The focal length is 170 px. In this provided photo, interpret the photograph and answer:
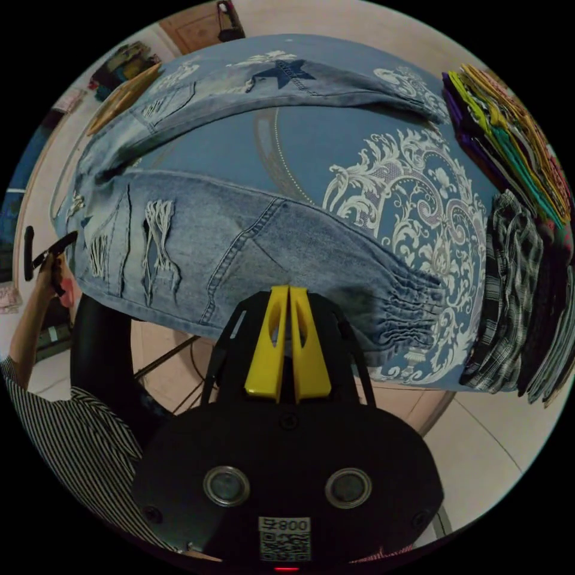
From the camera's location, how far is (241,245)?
7.52 inches

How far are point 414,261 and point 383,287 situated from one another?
78 millimetres

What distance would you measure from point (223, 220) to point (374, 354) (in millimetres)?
263

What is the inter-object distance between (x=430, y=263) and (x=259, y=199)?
270 mm

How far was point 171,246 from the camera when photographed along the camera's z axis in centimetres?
19.4

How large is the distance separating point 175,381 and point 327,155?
1332 millimetres

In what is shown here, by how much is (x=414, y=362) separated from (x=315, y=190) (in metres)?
0.303

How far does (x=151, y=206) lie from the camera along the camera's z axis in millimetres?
186

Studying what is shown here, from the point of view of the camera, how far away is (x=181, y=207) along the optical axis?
0.624 ft

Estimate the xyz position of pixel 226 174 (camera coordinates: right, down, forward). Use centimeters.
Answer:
(-9.8, -18.1, 21.2)

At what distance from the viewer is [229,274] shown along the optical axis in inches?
7.94

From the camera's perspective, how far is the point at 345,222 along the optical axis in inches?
7.99

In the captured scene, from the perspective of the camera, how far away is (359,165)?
0.198 metres

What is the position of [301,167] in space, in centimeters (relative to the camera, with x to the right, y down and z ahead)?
(1.7, -18.1, 20.6)

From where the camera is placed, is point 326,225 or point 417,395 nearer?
point 326,225

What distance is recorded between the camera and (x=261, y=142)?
0.205 meters

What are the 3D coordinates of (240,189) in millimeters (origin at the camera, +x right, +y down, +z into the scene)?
(-70, -146, 209)

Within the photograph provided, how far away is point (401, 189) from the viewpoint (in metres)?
0.196

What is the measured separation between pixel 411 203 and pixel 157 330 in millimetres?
1275

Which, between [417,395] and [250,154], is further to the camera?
[417,395]

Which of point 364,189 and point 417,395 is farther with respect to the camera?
point 417,395
